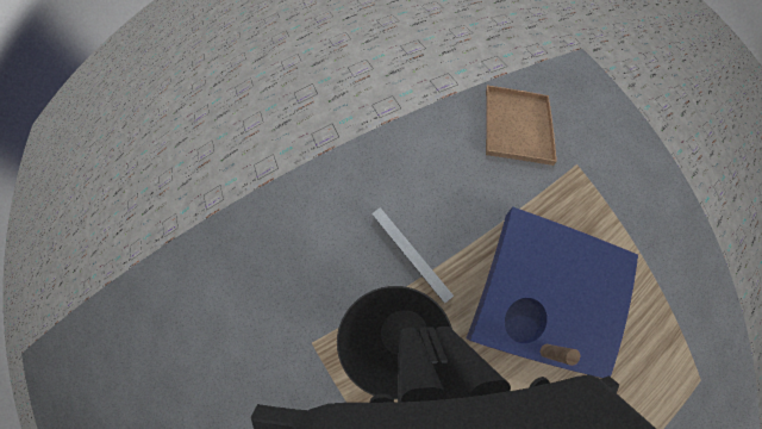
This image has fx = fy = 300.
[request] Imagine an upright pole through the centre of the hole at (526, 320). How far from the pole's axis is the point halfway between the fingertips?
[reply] about 9.0 cm
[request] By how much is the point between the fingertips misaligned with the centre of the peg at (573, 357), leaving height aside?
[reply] about 11.2 cm
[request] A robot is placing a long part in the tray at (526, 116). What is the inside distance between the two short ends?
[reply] about 9.2 cm
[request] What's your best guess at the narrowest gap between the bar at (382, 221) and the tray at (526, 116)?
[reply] about 12.6 cm
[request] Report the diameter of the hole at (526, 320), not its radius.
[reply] about 4.0 cm
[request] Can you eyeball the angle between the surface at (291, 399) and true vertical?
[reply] about 90°
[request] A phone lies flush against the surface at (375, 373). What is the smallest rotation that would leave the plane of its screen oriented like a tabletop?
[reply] about 84°
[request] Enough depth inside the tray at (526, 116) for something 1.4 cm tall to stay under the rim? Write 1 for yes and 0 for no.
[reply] 0
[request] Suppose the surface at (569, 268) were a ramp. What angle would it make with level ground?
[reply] about 0°
